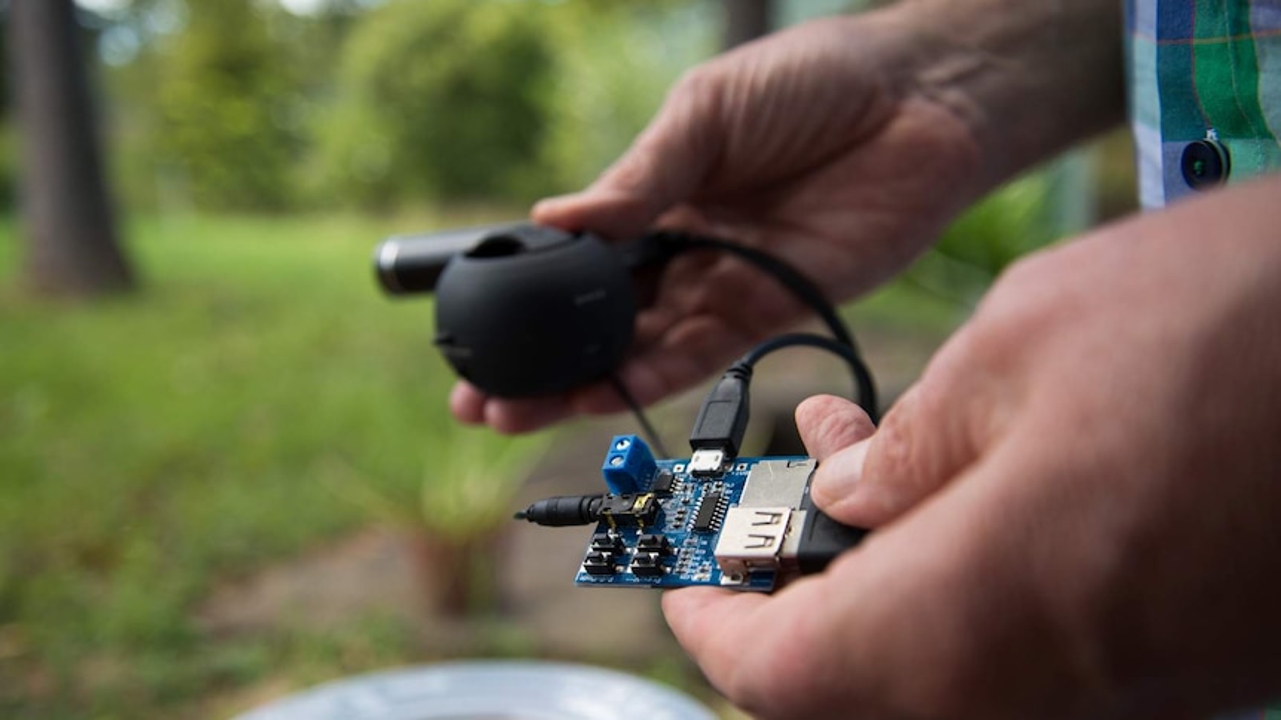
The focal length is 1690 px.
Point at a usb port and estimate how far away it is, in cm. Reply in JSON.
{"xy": [752, 539], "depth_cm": 33.1}
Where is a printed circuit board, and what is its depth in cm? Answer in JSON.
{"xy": [706, 521], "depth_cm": 34.4}
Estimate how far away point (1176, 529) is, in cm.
27.4
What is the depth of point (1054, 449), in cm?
27.9
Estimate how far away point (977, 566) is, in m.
0.281
